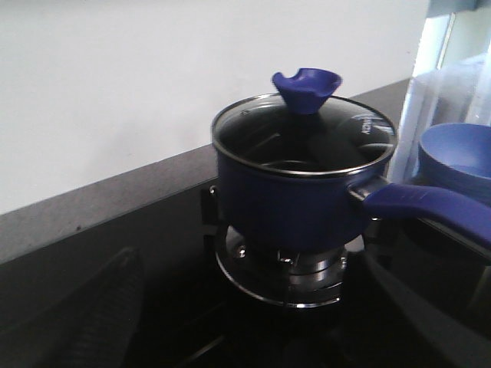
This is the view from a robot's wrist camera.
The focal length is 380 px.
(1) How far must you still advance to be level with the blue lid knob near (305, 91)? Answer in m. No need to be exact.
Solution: around 0.21 meters
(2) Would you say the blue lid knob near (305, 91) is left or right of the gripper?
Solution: right
